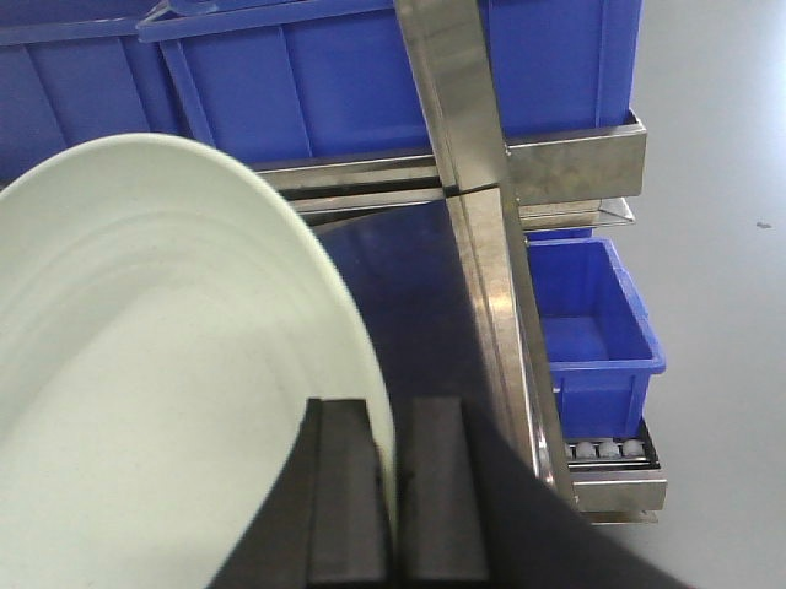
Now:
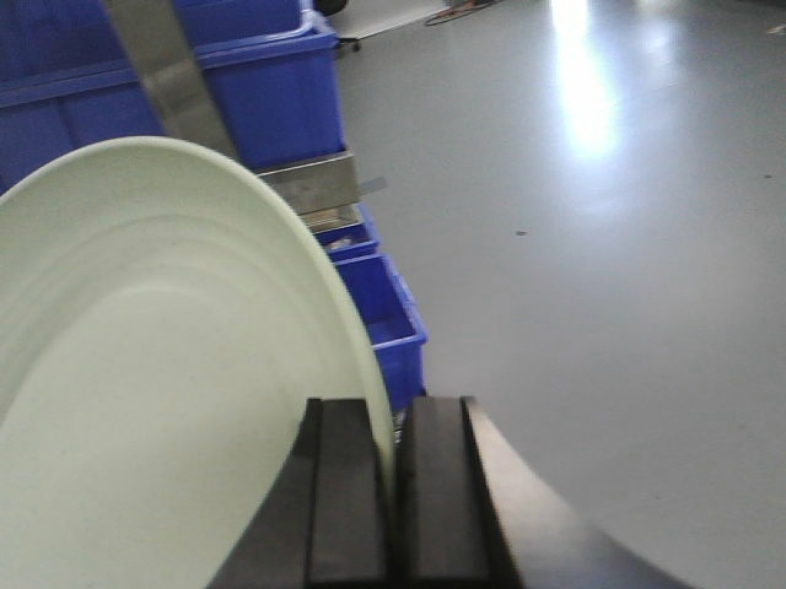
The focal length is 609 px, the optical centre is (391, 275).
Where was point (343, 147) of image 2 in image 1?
[632, 119]
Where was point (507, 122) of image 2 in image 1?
[741, 82]
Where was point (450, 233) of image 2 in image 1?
[658, 213]
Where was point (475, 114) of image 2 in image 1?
[698, 69]
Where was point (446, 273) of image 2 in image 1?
[651, 261]
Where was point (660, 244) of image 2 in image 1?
out of view
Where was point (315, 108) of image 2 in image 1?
[611, 61]
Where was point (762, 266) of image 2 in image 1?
out of view
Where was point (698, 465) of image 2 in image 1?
out of view
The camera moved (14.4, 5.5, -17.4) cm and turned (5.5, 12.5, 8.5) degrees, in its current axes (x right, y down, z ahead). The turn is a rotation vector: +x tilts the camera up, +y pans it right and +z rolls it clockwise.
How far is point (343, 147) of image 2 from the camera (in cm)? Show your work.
Match in image 1: (632, 119)
Lens distortion: small
With the camera's turn undone = (632, 119) rotated by (-5.5, -12.5, -8.5) degrees = (466, 165)
Parallax in x = 466 - 343 = 123 px
Pixels from centre = 466 - 391 = 75 px
Depth = (focal length · move right - pixels from centre · move ahead) / parallax = (609 · 14.4 - 75 · (-17.4)) / 123 = (8769.6 - (-1305)) / 123 = 10074.6 / 123 = 81.9 cm
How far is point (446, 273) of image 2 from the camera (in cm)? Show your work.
Match in image 1: (651, 261)
Lens distortion: small
With the camera's turn undone = (651, 261) rotated by (-5.5, -12.5, -8.5) degrees = (505, 292)
Parallax in x = 505 - 446 = 59 px
Pixels from centre = 505 - 391 = 114 px
Depth = (focal length · move right - pixels from centre · move ahead) / parallax = (609 · 14.4 - 114 · (-17.4)) / 59 = (8769.6 - (-1983.6)) / 59 = 10753.2 / 59 = 182.3 cm
